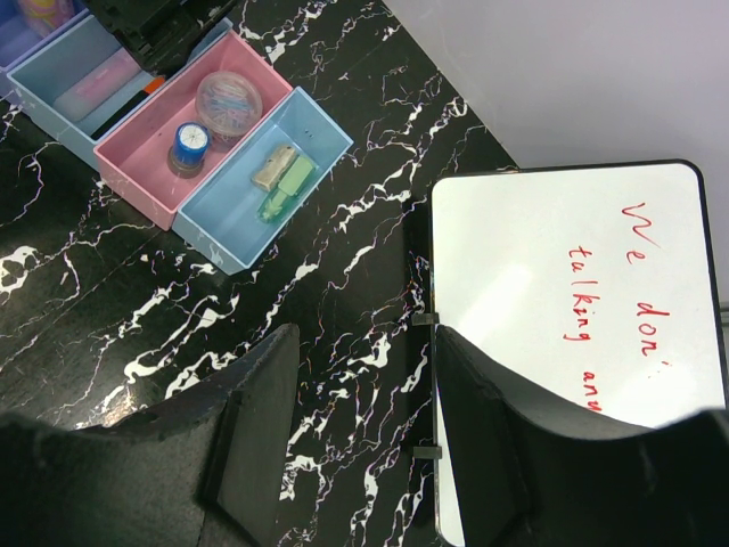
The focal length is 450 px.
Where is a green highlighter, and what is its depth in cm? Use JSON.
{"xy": [292, 182], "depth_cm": 46.8}
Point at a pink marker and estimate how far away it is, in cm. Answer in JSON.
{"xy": [107, 79], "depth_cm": 40.2}
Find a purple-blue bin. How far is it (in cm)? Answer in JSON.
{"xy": [21, 34], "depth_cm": 38.8}
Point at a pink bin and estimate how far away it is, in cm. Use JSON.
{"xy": [132, 154], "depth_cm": 41.2}
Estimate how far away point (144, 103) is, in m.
0.36
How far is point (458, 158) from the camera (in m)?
0.60
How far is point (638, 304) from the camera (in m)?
0.47
